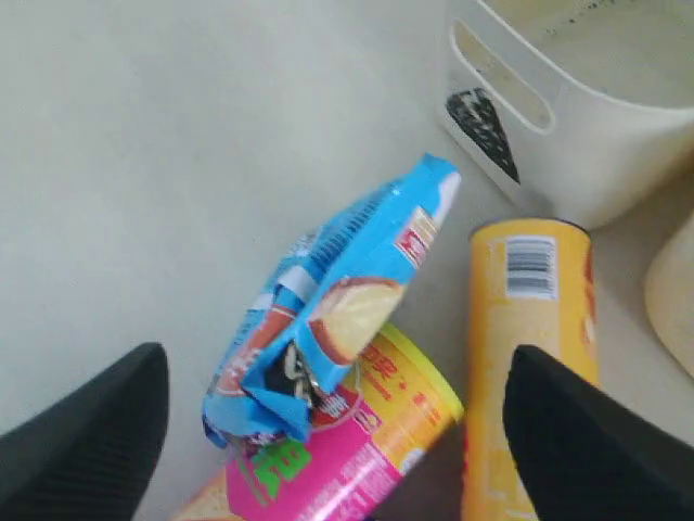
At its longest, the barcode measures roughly 3.4 cm.
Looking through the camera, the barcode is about 28.4 cm away.
